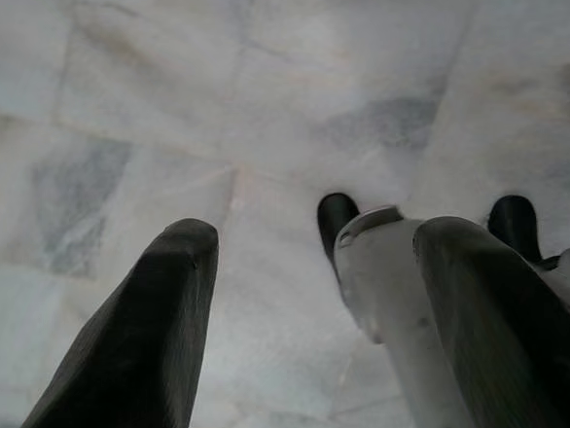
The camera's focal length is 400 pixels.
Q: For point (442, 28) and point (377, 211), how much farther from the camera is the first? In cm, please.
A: I'd say 26.6 centimetres.
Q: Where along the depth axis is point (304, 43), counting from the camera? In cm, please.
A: It's about 59.3 centimetres away.
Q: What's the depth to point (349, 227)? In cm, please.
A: Looks like 32.4 centimetres.
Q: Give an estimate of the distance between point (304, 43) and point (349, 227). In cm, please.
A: I get 38.1 centimetres.
